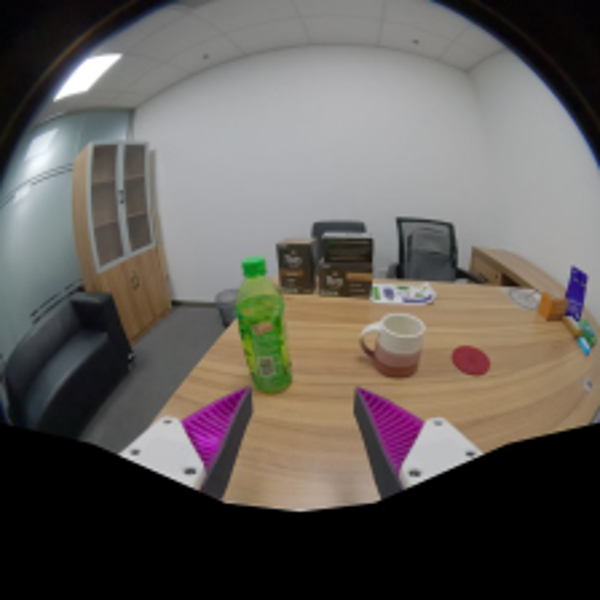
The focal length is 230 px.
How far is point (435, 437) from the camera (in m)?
0.07
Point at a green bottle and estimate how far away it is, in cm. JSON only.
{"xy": [258, 306], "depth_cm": 27.0}
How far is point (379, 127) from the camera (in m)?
1.33
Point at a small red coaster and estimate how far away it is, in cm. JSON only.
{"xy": [472, 360], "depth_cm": 33.6}
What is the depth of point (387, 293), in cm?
63.6
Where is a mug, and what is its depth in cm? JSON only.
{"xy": [397, 346], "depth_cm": 31.5}
